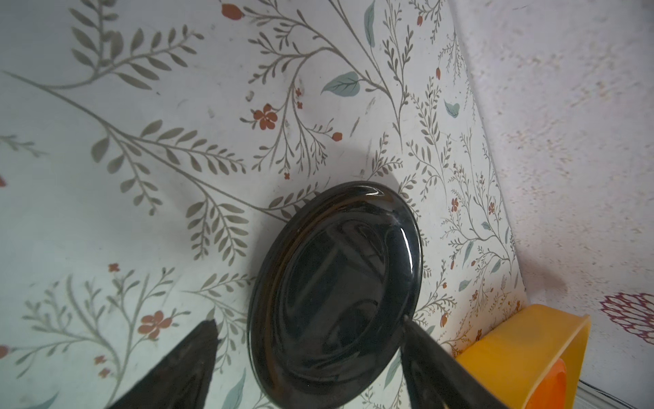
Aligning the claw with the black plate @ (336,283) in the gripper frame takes 2.2 centimetres to the right and 3.3 centimetres down.
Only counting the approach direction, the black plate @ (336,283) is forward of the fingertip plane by 6.0 centimetres.
